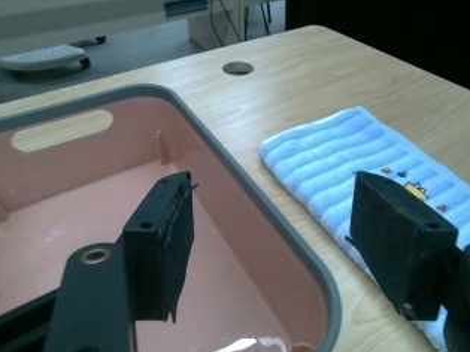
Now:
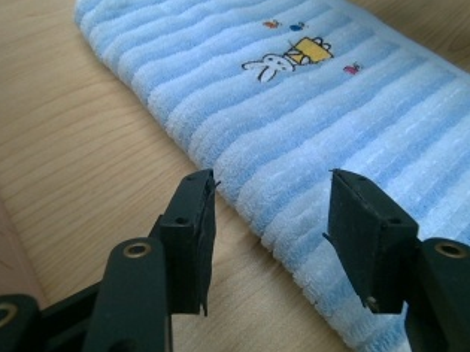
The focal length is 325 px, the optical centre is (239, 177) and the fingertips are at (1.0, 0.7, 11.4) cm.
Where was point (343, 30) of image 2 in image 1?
[433, 180]
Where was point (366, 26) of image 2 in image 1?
[447, 179]
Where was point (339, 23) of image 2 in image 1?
[429, 174]
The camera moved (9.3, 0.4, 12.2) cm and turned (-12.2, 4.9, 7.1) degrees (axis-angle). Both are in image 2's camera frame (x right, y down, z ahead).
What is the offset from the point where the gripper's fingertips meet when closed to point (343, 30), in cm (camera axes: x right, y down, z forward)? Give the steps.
Same point in image 1: (433, 180)
Lens distortion: small
With the camera's turn undone = (433, 180) rotated by (12.2, -4.9, -7.1) degrees = (397, 89)
Disparity in y = 89 - 30 = 59 px
Pixels from centre = 89 - 177 = -88 px
Depth = (focal length × move down - pixels from centre × move ahead) / disparity = (325 × 0.4 - (-88) × 12.2) / 59 = (130 - (-1073.6)) / 59 = 1203.6 / 59 = 20.4 cm
Right of the camera ≈ 6.6 cm
Down from the camera ≈ -9.3 cm
Offset = (right, down, depth) - fingertips = (6.6, -9.3, 20.4) - (1.0, 0.7, 11.4) = (5.6, -10.0, 9.0) cm
Between the fingers? no
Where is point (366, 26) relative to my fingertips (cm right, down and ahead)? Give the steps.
Same point in image 1: (447, 179)
Lens distortion: small
With the camera's turn undone = (447, 179) rotated by (12.2, -4.9, -7.1) degrees = (410, 87)
Disparity in y = 87 - 26 = 61 px
Pixels from centre = 87 - 177 = -90 px
Depth = (focal length × move down - pixels from centre × move ahead) / disparity = (325 × 0.4 - (-90) × 12.2) / 61 = (130 - (-1098)) / 61 = 1228 / 61 = 20.1 cm
Right of the camera ≈ 8.0 cm
Down from the camera ≈ -9.5 cm
Offset = (right, down, depth) - fingertips = (8.0, -9.5, 20.1) - (1.0, 0.7, 11.4) = (7.0, -10.2, 8.7) cm
Between the fingers? no
